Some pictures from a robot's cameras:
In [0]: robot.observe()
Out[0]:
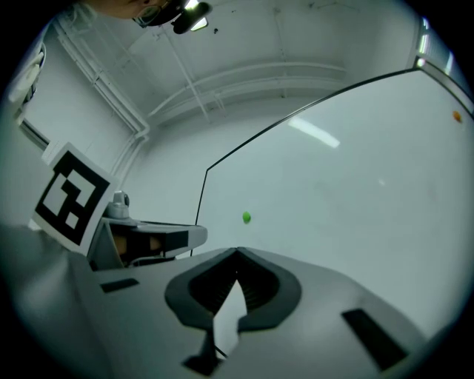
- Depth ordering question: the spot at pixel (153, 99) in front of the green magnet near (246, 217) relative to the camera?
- No.
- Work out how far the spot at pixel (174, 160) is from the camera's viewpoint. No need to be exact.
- 1.6 metres.
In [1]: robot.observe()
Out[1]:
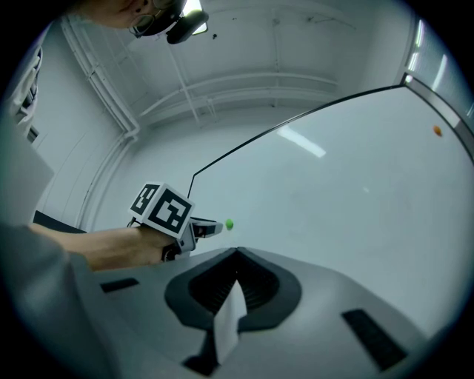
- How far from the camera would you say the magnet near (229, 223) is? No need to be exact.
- 0.3 metres.
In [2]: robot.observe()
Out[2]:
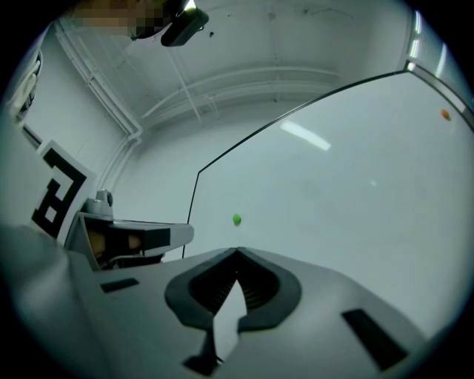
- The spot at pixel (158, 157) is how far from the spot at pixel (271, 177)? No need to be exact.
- 2.1 metres.
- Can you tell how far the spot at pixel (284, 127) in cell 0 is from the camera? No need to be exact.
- 0.4 metres.
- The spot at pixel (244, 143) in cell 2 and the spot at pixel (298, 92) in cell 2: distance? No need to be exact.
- 2.3 metres.
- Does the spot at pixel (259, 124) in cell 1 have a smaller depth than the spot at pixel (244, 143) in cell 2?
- No.
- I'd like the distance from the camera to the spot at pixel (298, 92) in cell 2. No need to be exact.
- 1.6 metres.
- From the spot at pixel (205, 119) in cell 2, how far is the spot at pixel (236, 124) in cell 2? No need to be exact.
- 0.8 metres.
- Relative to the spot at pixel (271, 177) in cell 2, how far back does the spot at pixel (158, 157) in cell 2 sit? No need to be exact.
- 1.3 metres.
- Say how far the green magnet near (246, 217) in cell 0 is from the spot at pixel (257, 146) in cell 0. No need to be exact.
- 0.3 metres.
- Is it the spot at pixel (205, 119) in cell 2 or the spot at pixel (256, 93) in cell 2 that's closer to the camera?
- The spot at pixel (256, 93) in cell 2.
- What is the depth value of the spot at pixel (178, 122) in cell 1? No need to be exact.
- 2.1 metres.
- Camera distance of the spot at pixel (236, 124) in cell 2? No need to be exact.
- 1.6 metres.
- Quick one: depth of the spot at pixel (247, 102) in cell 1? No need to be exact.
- 1.9 metres.
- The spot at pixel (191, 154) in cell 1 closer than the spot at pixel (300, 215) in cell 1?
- No.
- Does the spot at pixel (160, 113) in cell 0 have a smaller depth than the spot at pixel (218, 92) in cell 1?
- No.
